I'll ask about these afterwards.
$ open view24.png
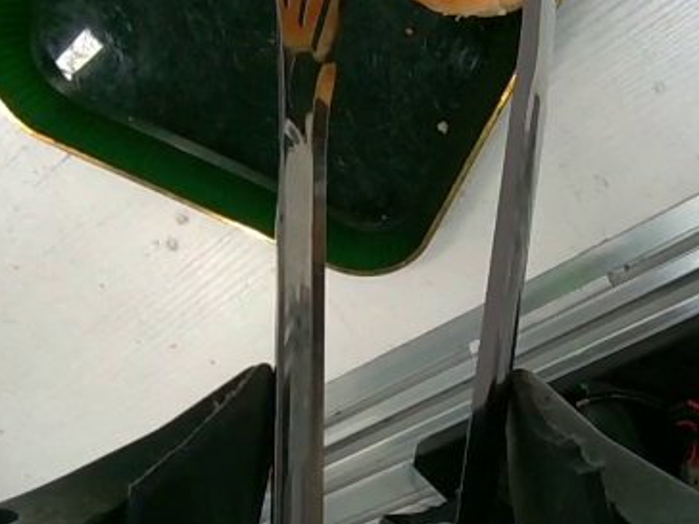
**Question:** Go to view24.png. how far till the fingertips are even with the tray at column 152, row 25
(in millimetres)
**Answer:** 173 mm

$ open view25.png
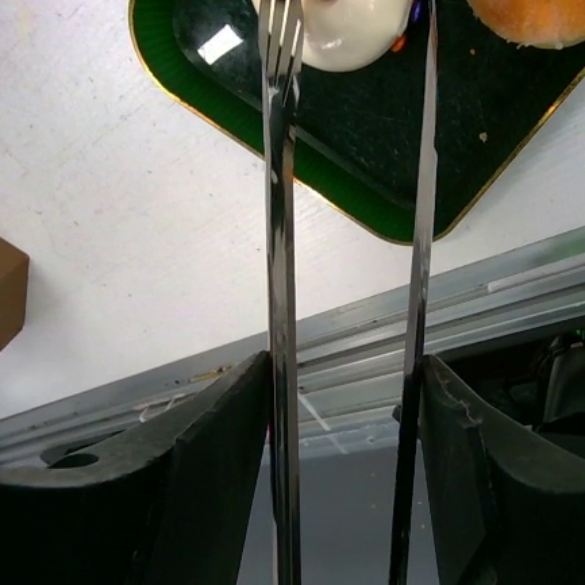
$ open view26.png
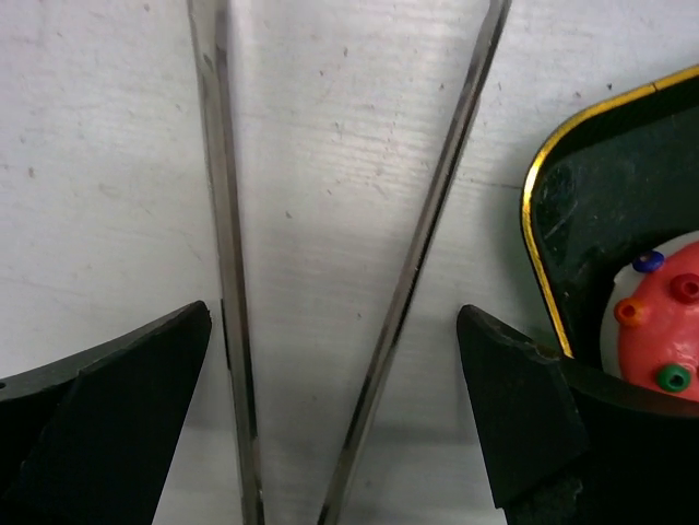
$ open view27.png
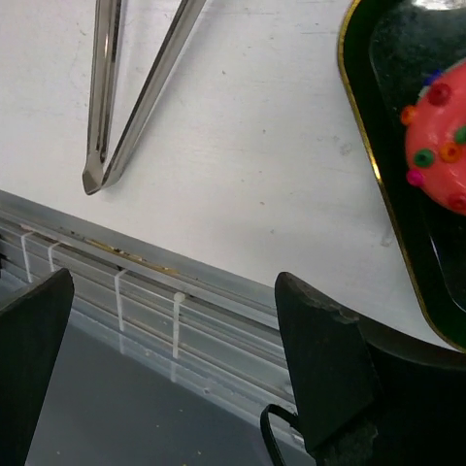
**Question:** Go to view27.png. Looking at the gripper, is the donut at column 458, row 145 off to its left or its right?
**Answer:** Right

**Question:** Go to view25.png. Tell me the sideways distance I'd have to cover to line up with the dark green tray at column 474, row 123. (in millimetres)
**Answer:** 56 mm to the right

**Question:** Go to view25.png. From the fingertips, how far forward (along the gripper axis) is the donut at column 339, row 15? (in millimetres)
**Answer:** 134 mm

